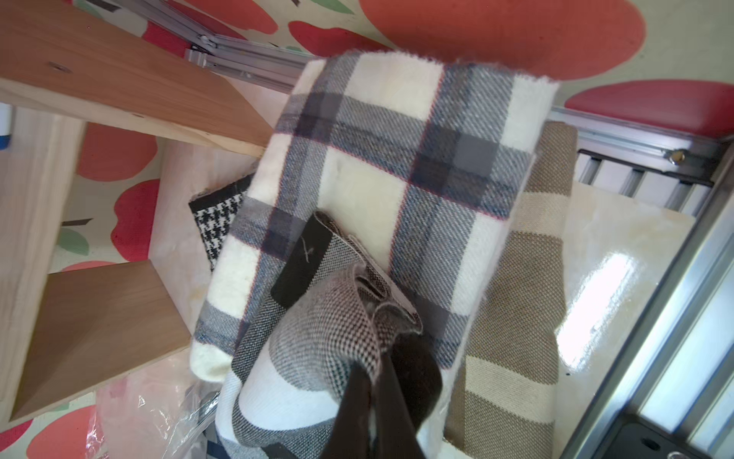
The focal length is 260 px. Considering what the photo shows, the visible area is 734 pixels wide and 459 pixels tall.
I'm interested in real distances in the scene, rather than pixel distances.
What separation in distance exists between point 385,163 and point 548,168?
12.6cm

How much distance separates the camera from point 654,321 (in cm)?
20.0

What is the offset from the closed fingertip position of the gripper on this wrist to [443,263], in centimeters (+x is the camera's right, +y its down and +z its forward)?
(5.4, -2.5, 8.8)

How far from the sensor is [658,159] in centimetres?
21.5

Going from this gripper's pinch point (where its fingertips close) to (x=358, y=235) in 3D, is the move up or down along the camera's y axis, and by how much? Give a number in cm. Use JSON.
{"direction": "up", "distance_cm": 4.3}

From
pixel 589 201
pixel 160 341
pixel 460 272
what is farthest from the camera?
pixel 160 341

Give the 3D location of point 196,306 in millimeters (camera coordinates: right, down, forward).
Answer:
(-304, 136, 458)

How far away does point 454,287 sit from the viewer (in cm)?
18.3

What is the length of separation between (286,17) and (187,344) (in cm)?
50.9

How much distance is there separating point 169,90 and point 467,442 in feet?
1.398

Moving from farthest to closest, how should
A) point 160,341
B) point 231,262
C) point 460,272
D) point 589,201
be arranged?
point 160,341, point 231,262, point 589,201, point 460,272

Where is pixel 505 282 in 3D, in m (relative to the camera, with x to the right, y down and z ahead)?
(0.117, 0.045, 0.217)

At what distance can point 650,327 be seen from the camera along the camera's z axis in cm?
20.1

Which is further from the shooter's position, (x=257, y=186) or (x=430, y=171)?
(x=257, y=186)

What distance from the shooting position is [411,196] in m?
0.187

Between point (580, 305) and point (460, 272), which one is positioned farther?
point (580, 305)

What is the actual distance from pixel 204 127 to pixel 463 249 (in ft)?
0.818

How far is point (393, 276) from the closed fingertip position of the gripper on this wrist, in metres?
0.106

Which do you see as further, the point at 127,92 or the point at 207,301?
the point at 207,301

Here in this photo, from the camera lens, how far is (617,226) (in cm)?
20.7

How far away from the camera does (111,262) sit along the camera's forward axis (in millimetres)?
531

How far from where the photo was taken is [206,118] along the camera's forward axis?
26.0 cm

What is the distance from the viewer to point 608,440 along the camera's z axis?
20.9 cm

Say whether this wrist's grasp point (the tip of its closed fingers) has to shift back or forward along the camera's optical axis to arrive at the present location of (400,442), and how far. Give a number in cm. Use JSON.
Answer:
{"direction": "back", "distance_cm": 3.7}

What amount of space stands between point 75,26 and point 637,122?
50.0 centimetres

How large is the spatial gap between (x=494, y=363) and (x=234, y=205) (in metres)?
0.342

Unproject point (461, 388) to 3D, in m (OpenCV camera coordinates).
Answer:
(0.091, 0.145, 0.244)
